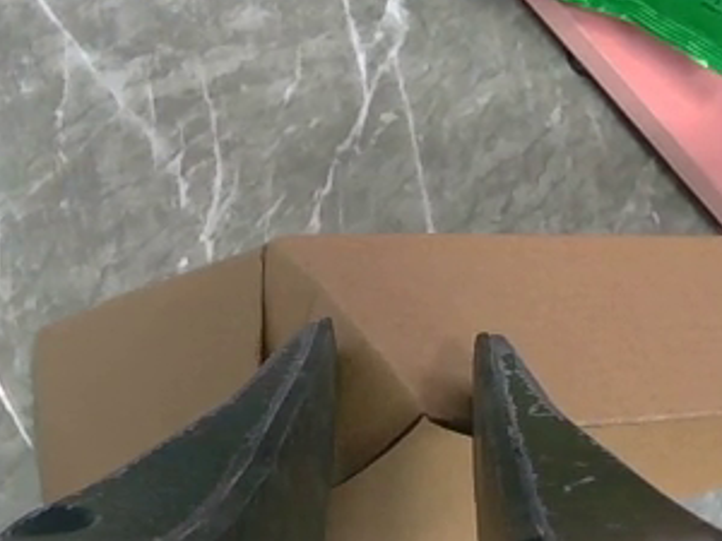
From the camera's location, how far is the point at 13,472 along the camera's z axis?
326 millimetres

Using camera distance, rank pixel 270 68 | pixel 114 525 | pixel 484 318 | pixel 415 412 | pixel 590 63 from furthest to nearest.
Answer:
pixel 590 63 > pixel 270 68 > pixel 484 318 > pixel 415 412 > pixel 114 525

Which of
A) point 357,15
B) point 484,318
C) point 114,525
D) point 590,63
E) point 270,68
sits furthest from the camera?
point 590,63

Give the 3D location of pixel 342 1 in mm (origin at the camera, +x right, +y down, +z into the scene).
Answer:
(-8, -124, 431)

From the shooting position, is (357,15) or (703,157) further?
(703,157)

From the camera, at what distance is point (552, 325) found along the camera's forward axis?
0.627ft

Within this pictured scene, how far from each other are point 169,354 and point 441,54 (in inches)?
11.29

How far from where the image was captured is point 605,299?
0.681ft

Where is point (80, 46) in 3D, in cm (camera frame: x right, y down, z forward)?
(-10.6, -8.5, 36.5)

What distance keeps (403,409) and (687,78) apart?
406 millimetres

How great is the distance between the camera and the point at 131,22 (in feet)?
1.235

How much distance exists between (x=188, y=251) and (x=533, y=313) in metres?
0.206

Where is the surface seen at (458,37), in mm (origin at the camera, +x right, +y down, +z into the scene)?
(49, -116, 463)

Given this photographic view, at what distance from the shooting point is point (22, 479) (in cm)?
32.7

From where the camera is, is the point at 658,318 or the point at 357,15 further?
the point at 357,15

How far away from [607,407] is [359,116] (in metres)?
0.267

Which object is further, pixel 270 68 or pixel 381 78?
pixel 381 78

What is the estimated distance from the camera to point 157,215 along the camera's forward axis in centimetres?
36.7

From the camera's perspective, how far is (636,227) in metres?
0.502

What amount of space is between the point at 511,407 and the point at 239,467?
0.106 ft

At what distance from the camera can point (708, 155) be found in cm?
50.0

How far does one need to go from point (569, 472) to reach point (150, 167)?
304 millimetres

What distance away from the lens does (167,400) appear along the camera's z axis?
207 millimetres
